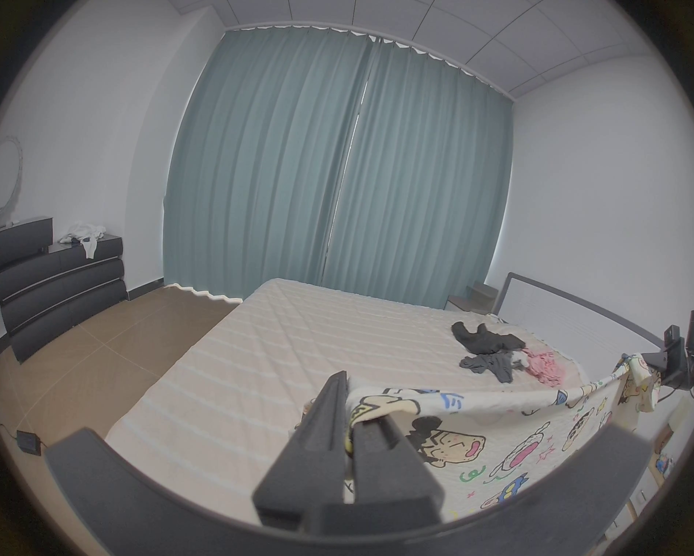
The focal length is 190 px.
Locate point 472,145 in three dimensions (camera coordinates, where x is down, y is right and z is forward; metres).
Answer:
(-1.281, 1.217, 1.382)

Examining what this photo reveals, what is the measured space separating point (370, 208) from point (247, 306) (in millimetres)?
1174

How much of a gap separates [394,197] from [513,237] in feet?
4.099

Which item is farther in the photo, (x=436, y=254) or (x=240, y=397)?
(x=436, y=254)

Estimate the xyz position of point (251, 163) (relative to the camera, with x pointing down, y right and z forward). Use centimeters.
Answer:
(-95.9, -80.2, 133.0)

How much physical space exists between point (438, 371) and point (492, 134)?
7.532 ft

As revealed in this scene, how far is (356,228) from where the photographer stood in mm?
1531

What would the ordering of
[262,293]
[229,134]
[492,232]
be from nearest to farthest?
1. [262,293]
2. [229,134]
3. [492,232]

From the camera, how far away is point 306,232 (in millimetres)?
1511

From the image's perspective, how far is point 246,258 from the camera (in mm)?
1556

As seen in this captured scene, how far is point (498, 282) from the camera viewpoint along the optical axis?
157.1cm

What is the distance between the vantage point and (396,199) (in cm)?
148.8

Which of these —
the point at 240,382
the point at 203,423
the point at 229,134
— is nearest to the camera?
the point at 203,423

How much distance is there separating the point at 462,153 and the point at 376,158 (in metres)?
0.875

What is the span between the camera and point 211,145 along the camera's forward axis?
4.080 feet

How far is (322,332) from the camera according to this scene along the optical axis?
2.592ft

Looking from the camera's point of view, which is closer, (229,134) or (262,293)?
(262,293)

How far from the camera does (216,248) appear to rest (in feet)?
4.974

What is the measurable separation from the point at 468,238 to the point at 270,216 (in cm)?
185.6

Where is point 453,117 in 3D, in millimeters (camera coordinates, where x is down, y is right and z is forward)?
(-1533, 1017, 1304)

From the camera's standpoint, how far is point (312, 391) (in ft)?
1.545

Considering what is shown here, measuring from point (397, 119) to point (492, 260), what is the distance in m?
1.663

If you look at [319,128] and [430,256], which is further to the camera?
[430,256]
